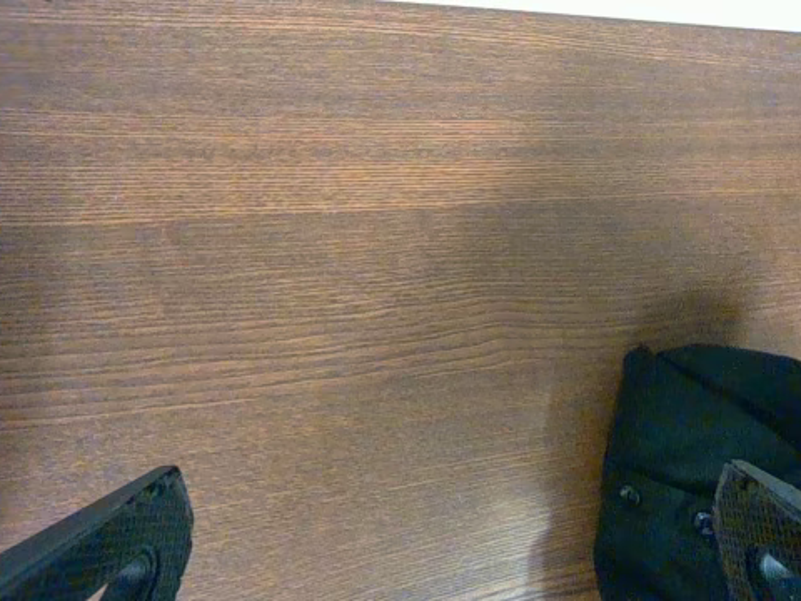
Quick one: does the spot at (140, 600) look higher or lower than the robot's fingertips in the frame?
lower

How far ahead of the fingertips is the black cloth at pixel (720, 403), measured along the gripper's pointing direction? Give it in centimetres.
18.0

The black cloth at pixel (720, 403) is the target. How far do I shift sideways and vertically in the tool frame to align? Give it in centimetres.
15.0 to the right, then 11.5 down

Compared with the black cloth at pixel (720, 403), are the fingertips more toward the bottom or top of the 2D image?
bottom

